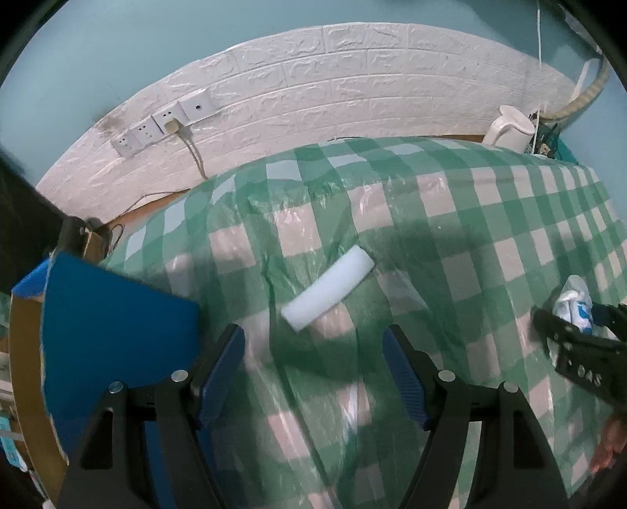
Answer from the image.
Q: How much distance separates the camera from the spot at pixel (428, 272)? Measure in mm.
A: Close to 162 millimetres.
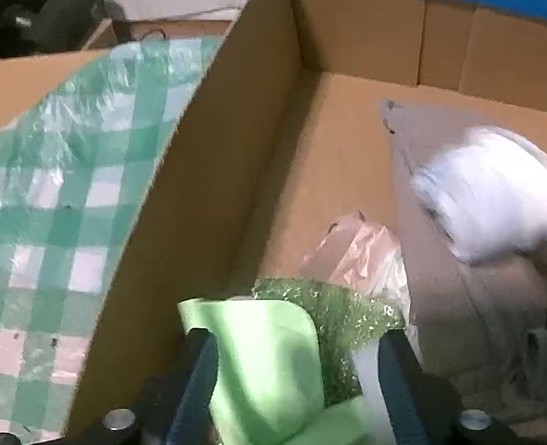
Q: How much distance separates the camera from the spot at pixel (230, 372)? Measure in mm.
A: Close to 175 millimetres.
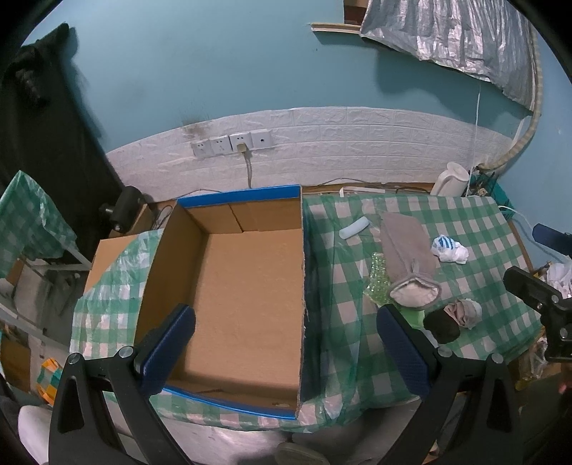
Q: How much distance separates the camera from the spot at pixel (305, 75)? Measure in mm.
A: Close to 572 millimetres.
